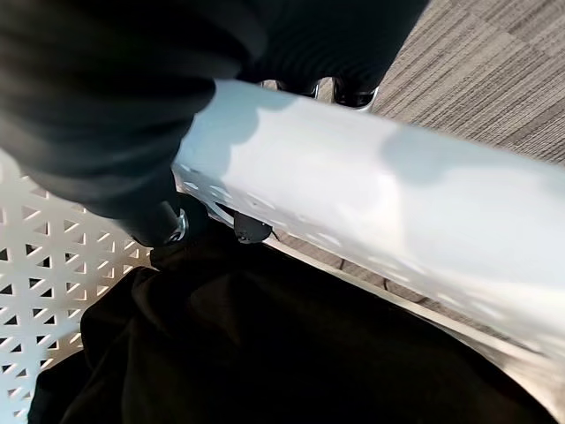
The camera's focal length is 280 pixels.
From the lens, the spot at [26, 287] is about 182 millimeters away.
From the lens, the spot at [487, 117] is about 541 millimeters away.
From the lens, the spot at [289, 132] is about 62 millimeters away.
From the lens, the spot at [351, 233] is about 62 millimeters away.
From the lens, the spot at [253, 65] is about 65 millimeters away.
